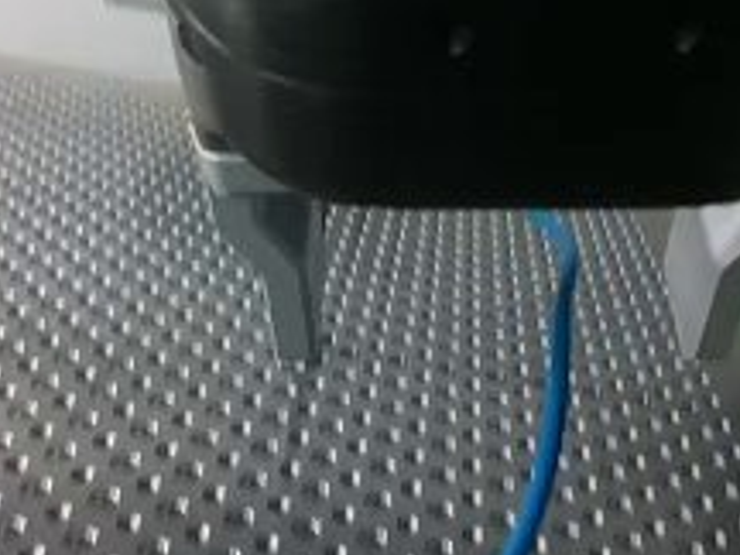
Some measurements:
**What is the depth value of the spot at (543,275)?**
roughly 53.0 cm

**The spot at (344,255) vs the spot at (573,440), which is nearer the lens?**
the spot at (573,440)

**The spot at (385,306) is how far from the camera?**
roughly 46.7 cm

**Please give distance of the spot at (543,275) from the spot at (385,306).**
roughly 10.4 cm

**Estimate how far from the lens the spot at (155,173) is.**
roughly 59.4 cm

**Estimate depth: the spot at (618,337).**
roughly 47.0 cm

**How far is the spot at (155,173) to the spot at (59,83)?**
roughly 18.7 cm

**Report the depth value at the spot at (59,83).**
roughly 73.7 cm

